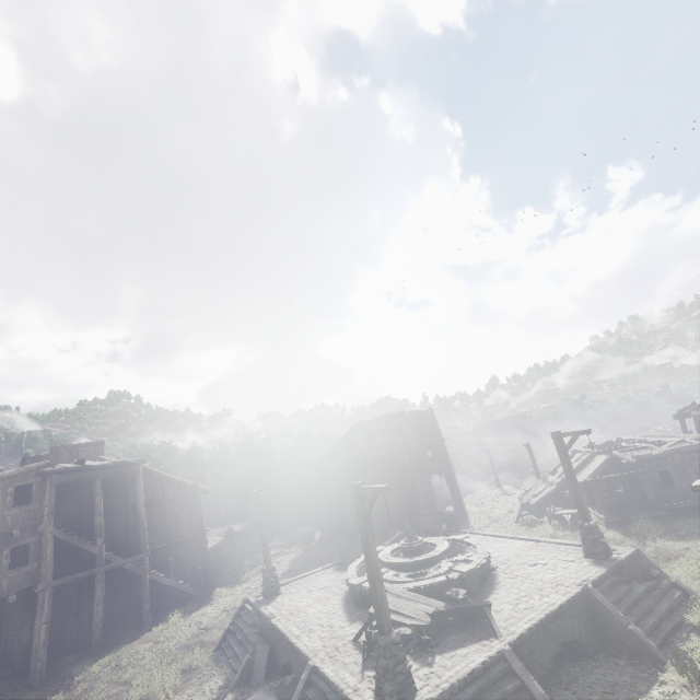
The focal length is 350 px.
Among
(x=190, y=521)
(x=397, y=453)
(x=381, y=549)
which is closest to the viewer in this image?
(x=381, y=549)

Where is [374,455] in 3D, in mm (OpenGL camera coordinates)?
(2078, -8910, -29547)

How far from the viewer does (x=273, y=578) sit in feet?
54.4

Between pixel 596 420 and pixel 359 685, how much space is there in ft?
280

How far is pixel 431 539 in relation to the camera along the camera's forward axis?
641 inches

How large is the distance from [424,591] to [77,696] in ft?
50.0

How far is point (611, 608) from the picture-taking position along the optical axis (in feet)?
35.4

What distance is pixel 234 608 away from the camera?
65.8ft

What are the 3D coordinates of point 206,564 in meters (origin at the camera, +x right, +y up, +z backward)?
(-10.49, -15.67, -25.52)

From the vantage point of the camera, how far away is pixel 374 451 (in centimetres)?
2973

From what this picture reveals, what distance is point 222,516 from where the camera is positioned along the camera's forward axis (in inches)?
2110

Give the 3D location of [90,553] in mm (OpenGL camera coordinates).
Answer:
(-15203, -11939, -20484)

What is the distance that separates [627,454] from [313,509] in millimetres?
31593

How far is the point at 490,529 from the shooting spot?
81.7 feet

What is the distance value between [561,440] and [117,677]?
70.4 feet

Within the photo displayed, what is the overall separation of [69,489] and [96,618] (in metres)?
7.20

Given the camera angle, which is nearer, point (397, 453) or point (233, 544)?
point (397, 453)

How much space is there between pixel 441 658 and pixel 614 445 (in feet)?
87.2

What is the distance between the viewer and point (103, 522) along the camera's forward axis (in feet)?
65.3

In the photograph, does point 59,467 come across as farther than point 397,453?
No

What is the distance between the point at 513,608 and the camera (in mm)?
11086

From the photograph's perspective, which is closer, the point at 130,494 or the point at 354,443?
the point at 130,494

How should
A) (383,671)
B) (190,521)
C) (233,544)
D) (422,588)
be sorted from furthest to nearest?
(233,544)
(190,521)
(422,588)
(383,671)
